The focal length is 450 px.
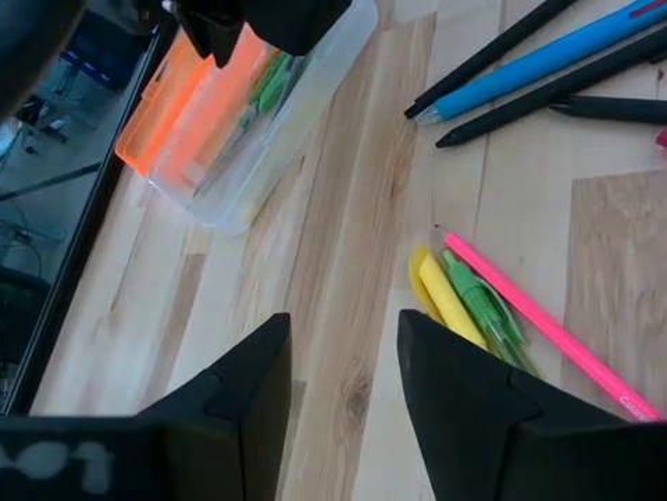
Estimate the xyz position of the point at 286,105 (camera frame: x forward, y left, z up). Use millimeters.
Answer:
(317, 33, 102)

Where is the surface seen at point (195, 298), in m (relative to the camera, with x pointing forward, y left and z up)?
(0.356, 0.111, -0.039)

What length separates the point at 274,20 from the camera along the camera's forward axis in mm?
239

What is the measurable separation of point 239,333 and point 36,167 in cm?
397.5

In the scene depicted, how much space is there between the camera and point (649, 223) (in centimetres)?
19.2

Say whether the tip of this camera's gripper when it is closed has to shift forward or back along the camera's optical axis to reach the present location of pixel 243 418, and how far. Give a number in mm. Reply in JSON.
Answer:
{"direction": "back", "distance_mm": 51}

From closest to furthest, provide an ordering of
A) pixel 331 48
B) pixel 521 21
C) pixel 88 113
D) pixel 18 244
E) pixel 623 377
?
pixel 623 377 < pixel 521 21 < pixel 331 48 < pixel 18 244 < pixel 88 113

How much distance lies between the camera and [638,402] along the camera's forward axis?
0.17 meters

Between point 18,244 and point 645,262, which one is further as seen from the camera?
point 18,244

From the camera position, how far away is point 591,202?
20.9 centimetres

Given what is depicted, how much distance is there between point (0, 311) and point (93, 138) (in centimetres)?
143.9

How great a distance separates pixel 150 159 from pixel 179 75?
11.2 cm

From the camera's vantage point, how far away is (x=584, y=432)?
0.155 feet

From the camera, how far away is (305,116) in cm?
33.2

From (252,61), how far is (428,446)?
1.318 ft

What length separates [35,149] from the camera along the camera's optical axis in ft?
11.35

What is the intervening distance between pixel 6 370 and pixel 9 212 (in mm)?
1191

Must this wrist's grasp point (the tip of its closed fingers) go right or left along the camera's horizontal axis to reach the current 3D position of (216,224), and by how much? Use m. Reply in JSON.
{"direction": "left", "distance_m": 0.090}

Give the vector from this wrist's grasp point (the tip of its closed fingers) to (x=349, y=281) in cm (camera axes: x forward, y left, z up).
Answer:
(16.2, -0.6, 0.2)

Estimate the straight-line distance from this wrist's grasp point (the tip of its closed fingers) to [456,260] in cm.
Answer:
13.6

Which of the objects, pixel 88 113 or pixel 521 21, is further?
pixel 88 113

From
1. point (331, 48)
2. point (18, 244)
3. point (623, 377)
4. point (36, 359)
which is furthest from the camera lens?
point (18, 244)

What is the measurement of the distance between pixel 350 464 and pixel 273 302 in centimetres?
11.6

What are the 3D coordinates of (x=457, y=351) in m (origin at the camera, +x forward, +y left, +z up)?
(0.083, -0.022, -0.018)

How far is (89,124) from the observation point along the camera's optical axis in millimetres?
3349

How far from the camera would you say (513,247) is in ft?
0.73

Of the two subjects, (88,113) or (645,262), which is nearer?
(645,262)
